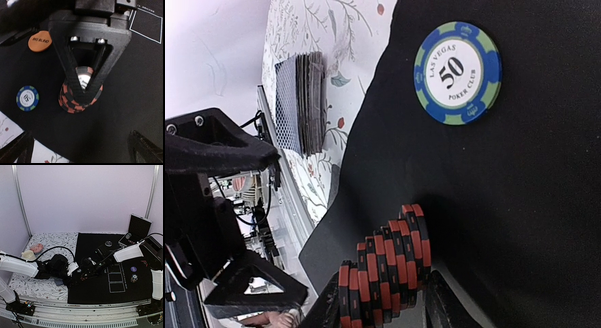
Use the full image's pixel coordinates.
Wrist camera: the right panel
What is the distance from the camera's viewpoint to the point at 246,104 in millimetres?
562

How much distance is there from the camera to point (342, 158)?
172 mm

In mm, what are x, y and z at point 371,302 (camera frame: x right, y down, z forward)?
(-4, 48, 71)

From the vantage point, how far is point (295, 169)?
29.8 cm

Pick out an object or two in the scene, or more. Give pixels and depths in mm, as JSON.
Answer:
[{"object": "floral cloth", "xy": [363, 27], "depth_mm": 126}]

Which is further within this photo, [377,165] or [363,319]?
[377,165]

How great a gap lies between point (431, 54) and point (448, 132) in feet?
0.105

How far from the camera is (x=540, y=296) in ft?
0.198

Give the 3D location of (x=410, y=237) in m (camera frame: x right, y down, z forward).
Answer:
(0.009, 0.027, 0.083)

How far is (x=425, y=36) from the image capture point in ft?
0.287

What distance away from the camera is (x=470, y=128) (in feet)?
0.261

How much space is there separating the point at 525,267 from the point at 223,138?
0.519ft

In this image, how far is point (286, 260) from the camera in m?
0.576

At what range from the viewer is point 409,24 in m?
0.093

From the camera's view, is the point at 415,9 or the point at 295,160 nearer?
the point at 415,9

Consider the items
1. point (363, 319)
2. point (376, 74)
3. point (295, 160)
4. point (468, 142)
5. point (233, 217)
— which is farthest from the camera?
point (295, 160)

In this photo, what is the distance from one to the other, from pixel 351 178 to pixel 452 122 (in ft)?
0.292

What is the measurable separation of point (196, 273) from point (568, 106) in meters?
0.225
